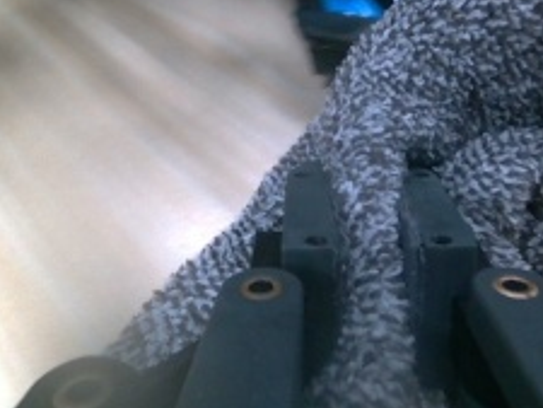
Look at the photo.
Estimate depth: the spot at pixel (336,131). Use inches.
3.8 in
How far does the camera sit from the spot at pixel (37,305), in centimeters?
14.5 cm
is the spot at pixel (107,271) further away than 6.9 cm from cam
yes
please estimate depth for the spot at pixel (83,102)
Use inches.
7.0 in
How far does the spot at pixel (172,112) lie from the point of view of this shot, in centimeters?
16.6 cm
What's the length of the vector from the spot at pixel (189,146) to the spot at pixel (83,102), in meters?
0.046 m
